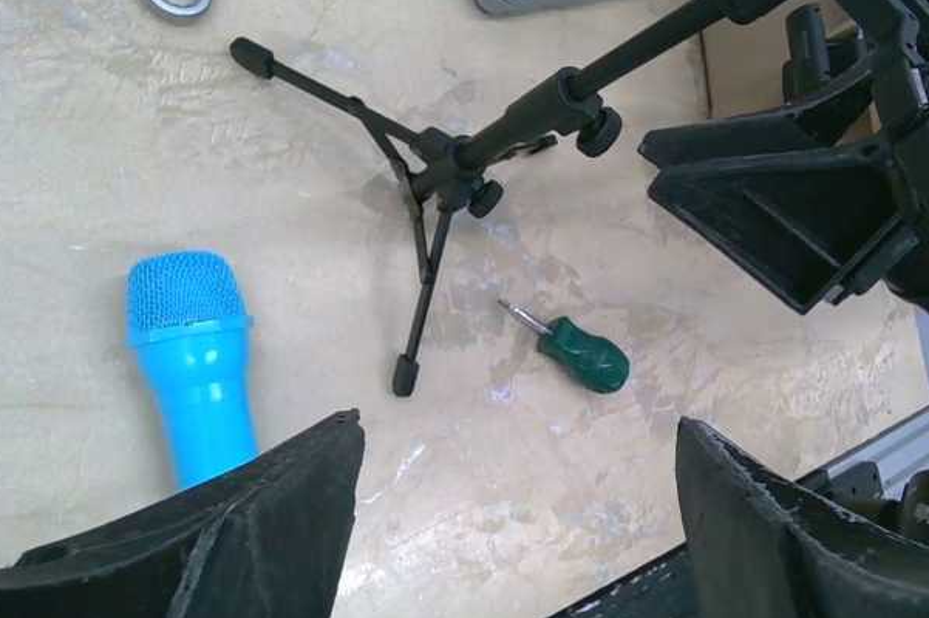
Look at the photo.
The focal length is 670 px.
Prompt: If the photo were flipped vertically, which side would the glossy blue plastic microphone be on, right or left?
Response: left

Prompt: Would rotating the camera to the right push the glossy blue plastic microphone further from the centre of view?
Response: yes

